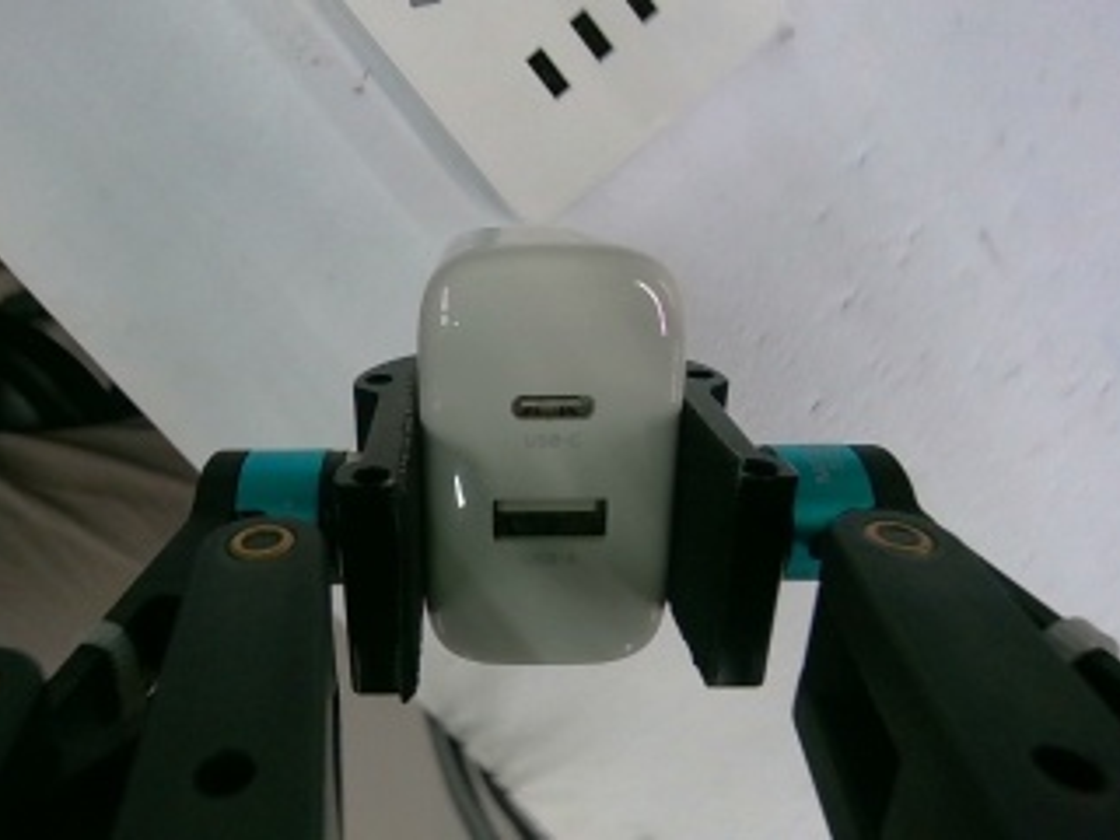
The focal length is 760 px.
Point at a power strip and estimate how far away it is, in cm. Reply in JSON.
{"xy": [554, 78], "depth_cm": 19.4}
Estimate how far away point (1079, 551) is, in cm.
25.0
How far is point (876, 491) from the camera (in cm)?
8.6
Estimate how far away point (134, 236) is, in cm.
23.7
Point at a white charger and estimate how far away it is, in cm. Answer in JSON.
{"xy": [547, 341], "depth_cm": 9.2}
